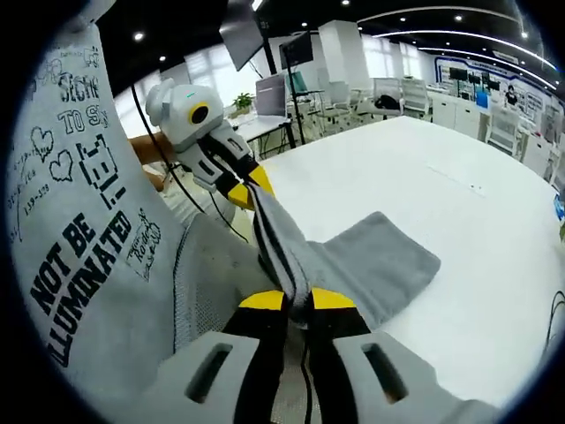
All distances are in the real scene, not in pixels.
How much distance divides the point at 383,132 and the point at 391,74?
17.479ft

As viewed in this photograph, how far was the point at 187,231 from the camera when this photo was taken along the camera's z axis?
0.245 metres

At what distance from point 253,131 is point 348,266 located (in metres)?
0.753

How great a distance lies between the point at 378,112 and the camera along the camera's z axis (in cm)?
235.1

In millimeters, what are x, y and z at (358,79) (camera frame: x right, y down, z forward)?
(1655, -3121, 3629)

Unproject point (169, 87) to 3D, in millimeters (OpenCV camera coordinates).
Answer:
(-141, -136, 147)

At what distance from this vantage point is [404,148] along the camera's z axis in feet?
2.061

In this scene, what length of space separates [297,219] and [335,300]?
359 mm

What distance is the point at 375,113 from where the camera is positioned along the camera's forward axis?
2.410 metres

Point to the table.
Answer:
(459, 202)

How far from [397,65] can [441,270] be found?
21.086ft

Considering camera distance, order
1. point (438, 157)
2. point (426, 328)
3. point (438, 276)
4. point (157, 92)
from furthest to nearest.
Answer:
point (438, 157) → point (438, 276) → point (426, 328) → point (157, 92)

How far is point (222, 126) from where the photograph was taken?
22.1cm

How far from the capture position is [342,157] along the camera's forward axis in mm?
664

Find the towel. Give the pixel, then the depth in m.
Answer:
(380,256), 0.303 m

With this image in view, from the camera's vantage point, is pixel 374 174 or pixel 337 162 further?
pixel 337 162

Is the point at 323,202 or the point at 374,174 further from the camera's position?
the point at 374,174

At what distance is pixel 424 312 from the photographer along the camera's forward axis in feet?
0.674

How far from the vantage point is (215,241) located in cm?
27.3
